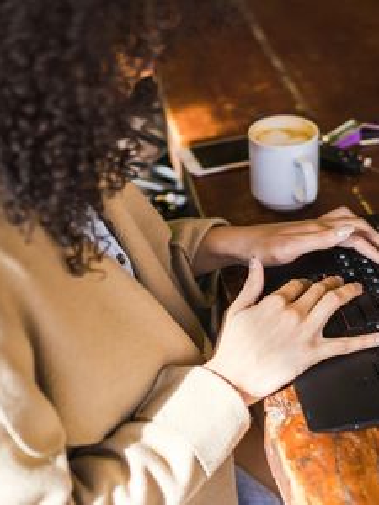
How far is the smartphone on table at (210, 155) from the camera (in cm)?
127.2
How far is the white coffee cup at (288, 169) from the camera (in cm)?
113.3
